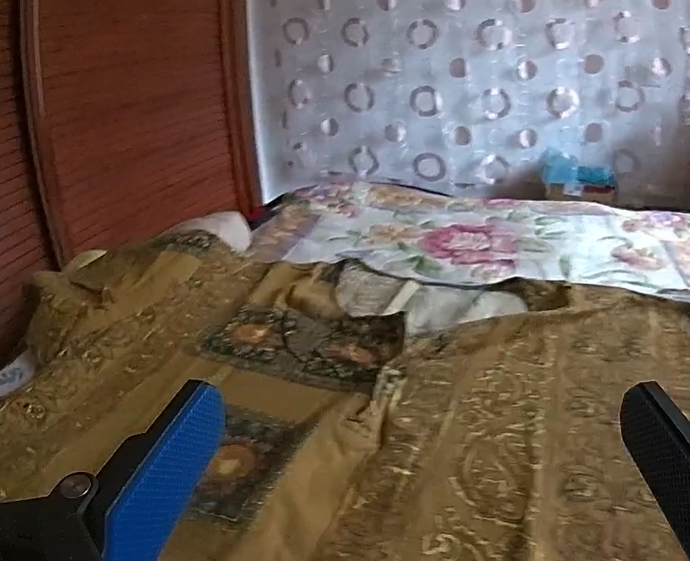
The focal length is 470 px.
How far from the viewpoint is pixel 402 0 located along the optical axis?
1795 mm

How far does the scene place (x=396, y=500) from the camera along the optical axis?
25.1cm

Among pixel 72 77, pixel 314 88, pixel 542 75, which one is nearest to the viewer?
pixel 72 77

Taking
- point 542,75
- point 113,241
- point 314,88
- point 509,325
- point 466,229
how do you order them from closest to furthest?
point 509,325
point 113,241
point 466,229
point 542,75
point 314,88

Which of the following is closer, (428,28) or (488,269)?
(488,269)

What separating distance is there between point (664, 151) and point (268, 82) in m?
1.89

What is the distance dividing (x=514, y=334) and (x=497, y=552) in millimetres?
217

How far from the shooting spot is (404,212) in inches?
54.61

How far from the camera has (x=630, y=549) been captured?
0.18 metres

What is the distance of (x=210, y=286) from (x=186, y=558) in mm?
310

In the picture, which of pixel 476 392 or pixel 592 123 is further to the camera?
pixel 592 123

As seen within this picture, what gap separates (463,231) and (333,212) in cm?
38.9

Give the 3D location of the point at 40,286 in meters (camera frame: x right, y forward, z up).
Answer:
(-0.333, 0.436, -0.013)

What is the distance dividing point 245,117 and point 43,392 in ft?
4.01

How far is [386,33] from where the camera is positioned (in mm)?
1892

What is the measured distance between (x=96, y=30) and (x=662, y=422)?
3.610 ft

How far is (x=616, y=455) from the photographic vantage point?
0.25 metres

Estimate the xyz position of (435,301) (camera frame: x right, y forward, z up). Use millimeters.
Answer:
(84, 435, -20)

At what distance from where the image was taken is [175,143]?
113.2 centimetres

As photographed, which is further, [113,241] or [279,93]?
[279,93]

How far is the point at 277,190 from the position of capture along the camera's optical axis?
246.2 cm

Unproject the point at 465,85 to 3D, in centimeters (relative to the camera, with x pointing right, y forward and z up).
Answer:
(50.0, 187.7, 83.9)

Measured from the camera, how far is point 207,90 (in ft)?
3.97
